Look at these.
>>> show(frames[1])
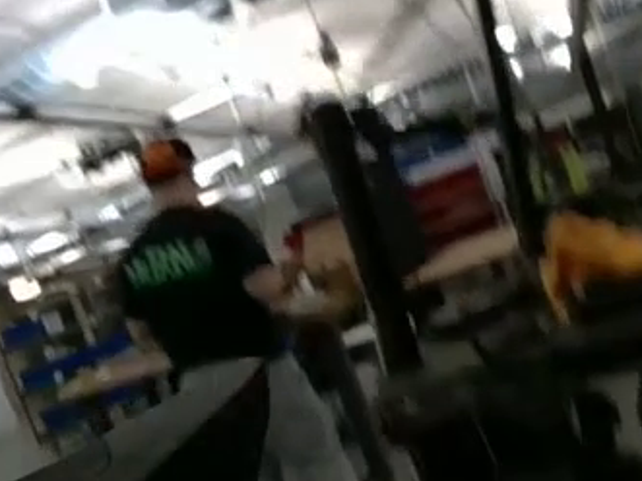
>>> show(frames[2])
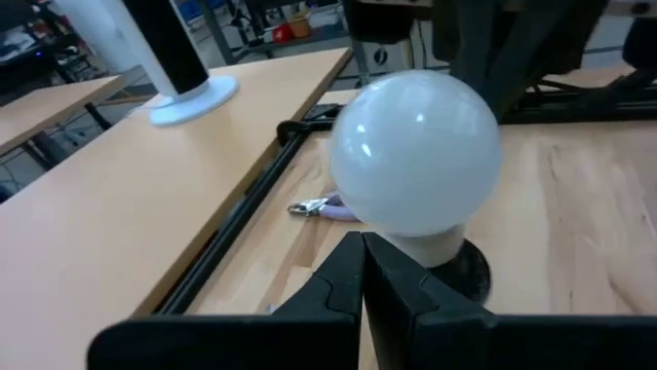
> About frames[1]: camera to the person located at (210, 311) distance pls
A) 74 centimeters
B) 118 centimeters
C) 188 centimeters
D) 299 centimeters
C)
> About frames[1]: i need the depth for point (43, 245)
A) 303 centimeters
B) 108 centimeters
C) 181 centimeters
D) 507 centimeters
D)
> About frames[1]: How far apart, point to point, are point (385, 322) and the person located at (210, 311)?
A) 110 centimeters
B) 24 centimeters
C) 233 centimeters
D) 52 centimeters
A)
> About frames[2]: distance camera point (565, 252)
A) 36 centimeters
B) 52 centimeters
A)
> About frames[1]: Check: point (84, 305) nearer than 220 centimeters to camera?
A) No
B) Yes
A)
